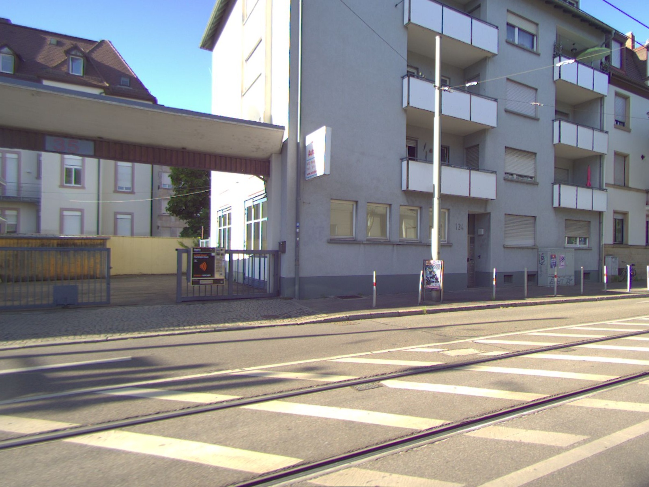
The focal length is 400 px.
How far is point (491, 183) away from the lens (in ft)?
51.9

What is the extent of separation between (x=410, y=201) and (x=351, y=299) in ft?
15.2

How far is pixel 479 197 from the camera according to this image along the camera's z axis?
52.9 feet

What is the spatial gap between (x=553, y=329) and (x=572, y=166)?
1701cm

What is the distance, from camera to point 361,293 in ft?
42.6

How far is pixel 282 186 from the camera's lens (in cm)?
1238

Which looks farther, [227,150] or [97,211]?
[97,211]

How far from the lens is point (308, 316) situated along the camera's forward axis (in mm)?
9487

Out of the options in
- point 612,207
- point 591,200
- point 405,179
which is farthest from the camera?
point 612,207

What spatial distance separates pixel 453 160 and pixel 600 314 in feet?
30.6

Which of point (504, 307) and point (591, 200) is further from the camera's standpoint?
point (591, 200)

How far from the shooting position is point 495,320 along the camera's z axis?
342 inches

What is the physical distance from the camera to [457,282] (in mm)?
15520

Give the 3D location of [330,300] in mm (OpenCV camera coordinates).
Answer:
(180, 1609, 11644)

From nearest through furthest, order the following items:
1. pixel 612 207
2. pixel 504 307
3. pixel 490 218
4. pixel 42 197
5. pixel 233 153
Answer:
pixel 504 307 < pixel 233 153 < pixel 490 218 < pixel 612 207 < pixel 42 197

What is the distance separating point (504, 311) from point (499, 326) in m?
2.83

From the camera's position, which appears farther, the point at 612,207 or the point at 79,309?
the point at 612,207

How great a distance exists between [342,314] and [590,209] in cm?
1689

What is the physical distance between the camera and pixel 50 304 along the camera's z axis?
10.2 meters

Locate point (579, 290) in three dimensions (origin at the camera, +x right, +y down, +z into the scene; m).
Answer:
(9.66, 1.72, 14.55)

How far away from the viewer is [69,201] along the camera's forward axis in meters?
29.9

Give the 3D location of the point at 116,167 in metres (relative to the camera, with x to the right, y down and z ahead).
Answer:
(-16.06, -5.62, 32.11)

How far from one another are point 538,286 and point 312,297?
9.71 metres
